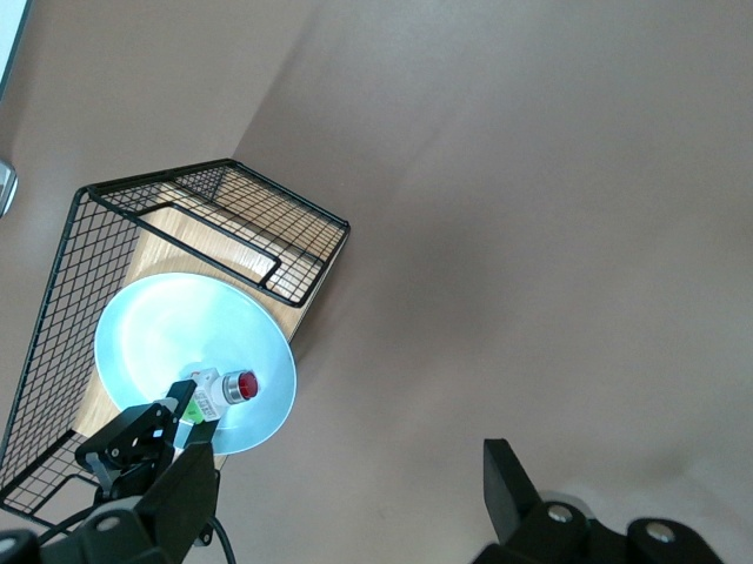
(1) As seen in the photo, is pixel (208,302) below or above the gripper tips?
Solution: above
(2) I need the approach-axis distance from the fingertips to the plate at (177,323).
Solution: 241mm
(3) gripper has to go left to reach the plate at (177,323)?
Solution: yep
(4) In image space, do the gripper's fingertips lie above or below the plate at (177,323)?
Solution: below
